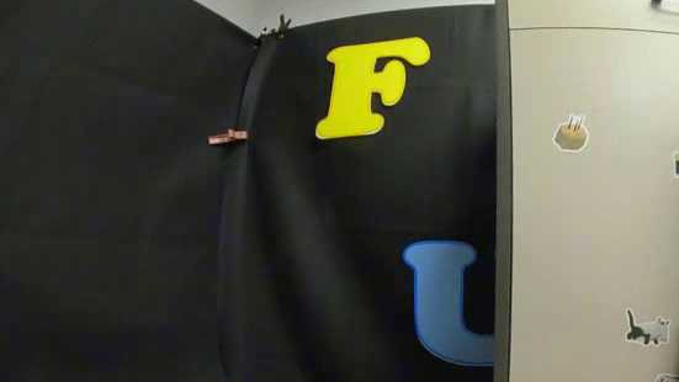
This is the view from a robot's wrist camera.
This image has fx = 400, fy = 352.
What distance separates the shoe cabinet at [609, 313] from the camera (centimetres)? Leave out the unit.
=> 32.6
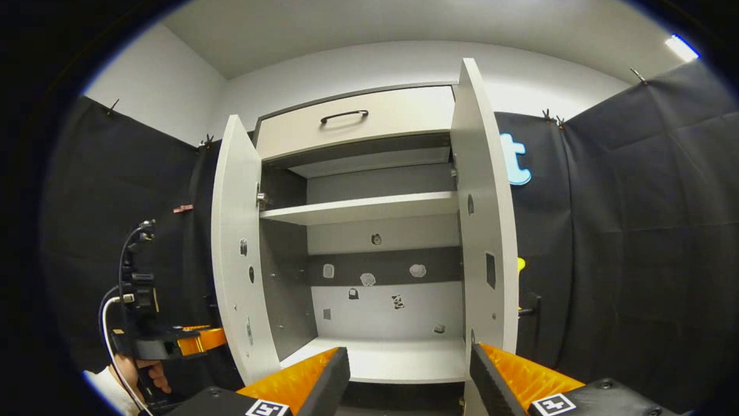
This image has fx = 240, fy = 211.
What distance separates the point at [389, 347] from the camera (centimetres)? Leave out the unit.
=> 56.6
